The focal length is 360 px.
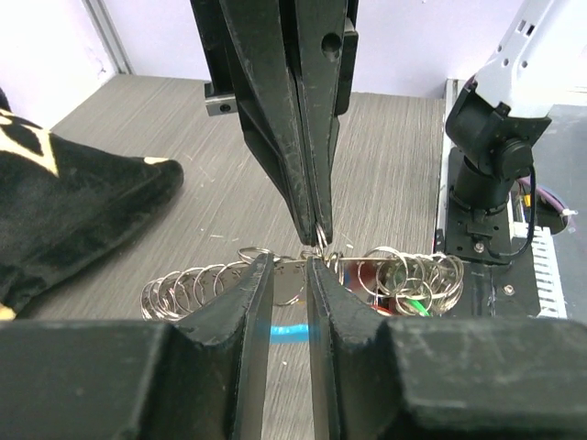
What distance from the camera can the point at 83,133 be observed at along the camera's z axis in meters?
0.66

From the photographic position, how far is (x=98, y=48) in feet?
2.60

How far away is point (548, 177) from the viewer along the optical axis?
483 mm

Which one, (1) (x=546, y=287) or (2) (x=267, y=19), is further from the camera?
(1) (x=546, y=287)

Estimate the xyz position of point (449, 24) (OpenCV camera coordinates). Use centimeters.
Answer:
(26.3, -33.2, 59.9)

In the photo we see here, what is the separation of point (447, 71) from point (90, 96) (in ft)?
2.36

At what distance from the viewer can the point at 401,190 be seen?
49.3 cm

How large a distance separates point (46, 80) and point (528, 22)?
0.79 metres

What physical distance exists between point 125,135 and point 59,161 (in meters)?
0.28

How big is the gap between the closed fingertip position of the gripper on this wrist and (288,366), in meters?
0.24

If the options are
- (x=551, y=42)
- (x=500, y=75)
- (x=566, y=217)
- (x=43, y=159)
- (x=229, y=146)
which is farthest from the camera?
(x=229, y=146)

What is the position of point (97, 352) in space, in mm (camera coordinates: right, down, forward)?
(-18, 12, 33)

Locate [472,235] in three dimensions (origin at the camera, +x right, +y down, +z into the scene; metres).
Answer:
(0.209, 0.016, 0.419)

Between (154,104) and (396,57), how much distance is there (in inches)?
18.68

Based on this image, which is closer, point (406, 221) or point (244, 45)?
point (244, 45)

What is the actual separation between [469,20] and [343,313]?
67.3cm

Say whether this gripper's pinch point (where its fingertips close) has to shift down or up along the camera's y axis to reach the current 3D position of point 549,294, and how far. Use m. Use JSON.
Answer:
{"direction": "down", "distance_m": 0.060}

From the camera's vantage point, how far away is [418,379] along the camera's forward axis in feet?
0.10

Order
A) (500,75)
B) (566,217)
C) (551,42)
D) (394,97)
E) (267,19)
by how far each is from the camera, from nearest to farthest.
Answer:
(267,19) → (551,42) → (500,75) → (566,217) → (394,97)

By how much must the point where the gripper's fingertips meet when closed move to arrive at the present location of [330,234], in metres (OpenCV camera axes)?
(0.018, -0.011, 0.008)

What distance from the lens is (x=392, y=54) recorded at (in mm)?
661

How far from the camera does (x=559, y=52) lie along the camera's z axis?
0.29m

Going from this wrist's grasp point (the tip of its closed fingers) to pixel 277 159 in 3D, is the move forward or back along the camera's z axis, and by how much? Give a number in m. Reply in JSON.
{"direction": "forward", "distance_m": 0.029}

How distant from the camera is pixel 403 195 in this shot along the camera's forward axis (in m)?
0.49

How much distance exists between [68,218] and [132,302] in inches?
4.61

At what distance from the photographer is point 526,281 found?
38.2 centimetres

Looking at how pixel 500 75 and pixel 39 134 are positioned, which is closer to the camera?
pixel 500 75
